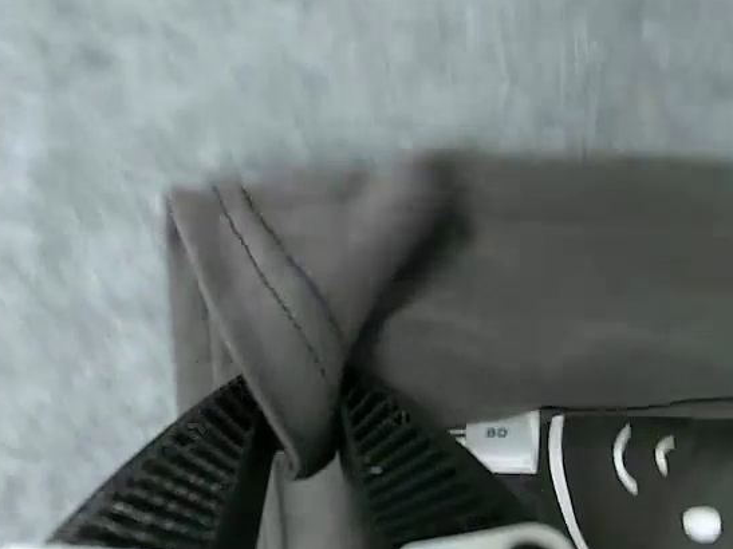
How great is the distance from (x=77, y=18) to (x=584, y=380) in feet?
0.521

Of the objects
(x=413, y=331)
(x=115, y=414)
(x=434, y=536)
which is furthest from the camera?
(x=115, y=414)

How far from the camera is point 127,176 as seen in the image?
16.5 centimetres

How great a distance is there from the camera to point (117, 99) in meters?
0.162

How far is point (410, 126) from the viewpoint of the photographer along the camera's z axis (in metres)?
0.167

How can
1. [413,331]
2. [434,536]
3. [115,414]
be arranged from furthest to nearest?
1. [115,414]
2. [413,331]
3. [434,536]

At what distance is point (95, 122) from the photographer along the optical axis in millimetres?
163

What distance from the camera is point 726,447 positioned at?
5.91 inches

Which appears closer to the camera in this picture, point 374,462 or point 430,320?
point 374,462

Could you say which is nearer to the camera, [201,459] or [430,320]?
[201,459]

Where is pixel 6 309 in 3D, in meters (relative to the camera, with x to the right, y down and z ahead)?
(-0.103, 0.010, 0.169)

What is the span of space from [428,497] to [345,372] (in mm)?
45

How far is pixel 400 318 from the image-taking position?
145 mm

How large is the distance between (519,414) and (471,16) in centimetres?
10.3

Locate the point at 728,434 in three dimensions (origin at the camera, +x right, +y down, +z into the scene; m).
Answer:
(0.086, 0.038, 0.150)

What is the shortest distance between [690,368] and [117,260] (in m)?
0.149

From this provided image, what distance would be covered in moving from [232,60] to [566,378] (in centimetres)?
11.7

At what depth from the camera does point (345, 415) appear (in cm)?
11.4

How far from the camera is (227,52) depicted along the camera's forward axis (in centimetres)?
16.2

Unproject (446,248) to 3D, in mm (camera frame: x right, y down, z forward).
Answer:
(19, -6, 147)

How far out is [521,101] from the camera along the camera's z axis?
0.167m

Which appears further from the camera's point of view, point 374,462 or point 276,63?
point 276,63

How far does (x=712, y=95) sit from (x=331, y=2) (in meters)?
0.105
